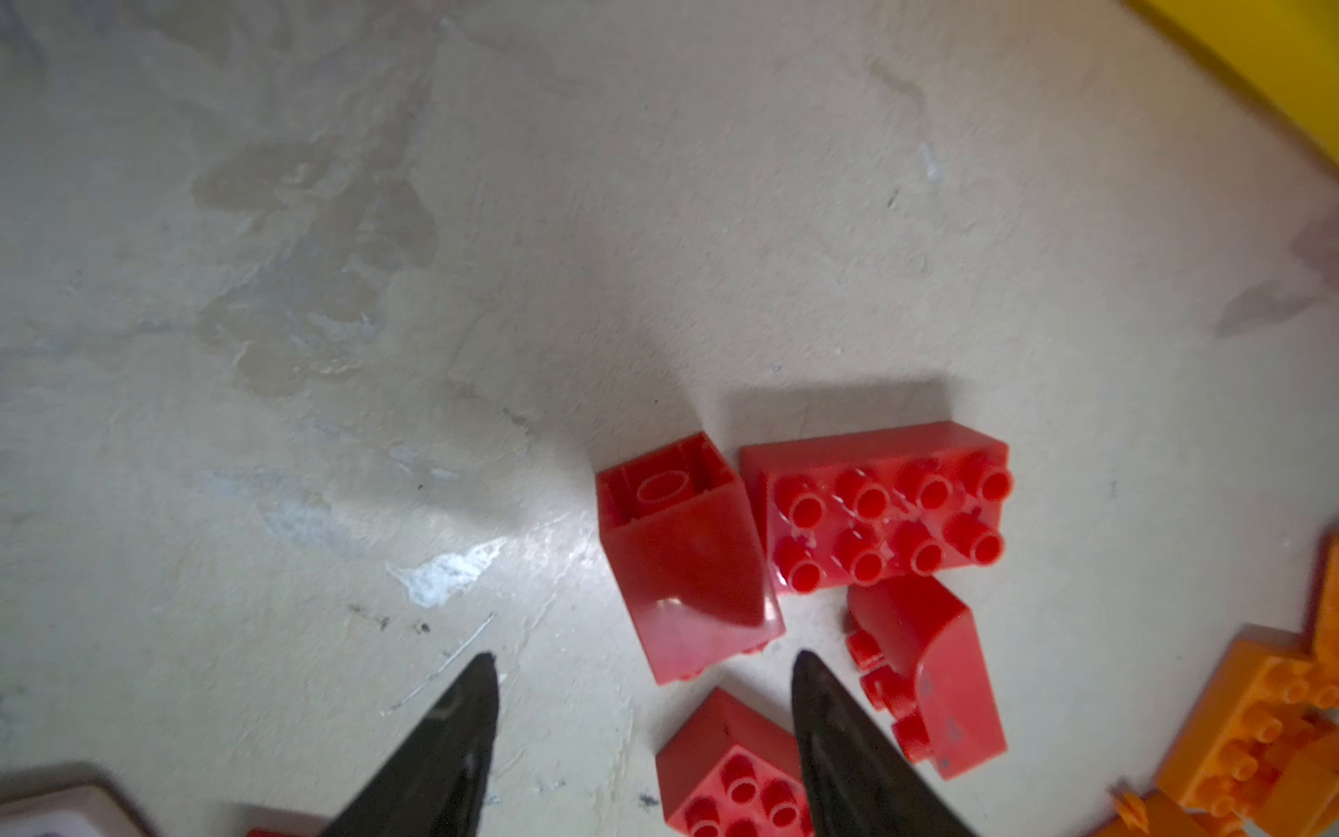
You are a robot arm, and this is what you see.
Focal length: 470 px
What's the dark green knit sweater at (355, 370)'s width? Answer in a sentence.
I'd need a view that shows the dark green knit sweater, and this one doesn't.
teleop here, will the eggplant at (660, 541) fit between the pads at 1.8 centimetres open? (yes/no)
I can't answer that: there isn't an eggplant in the photo.
